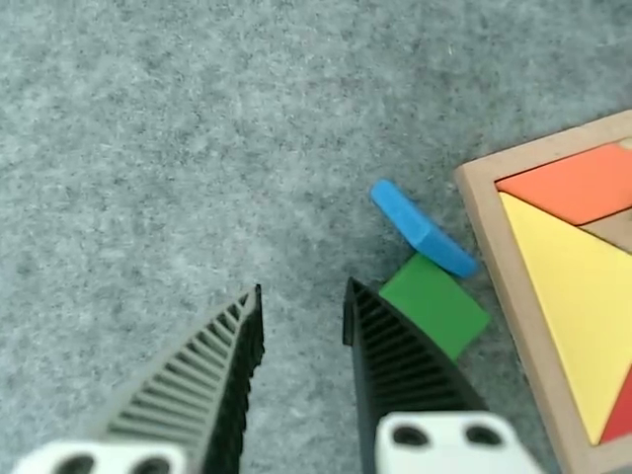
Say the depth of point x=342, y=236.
172 mm

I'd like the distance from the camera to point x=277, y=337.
168 mm

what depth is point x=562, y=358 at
160 mm

